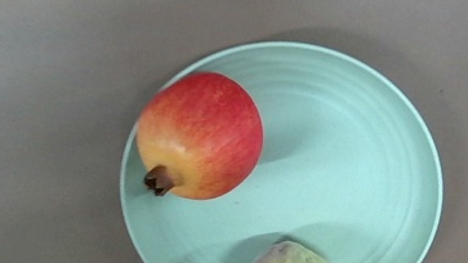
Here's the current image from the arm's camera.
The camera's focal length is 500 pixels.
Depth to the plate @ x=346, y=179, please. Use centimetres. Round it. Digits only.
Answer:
37
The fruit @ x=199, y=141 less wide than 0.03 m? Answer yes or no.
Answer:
no
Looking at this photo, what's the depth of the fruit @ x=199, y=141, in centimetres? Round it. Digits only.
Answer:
29
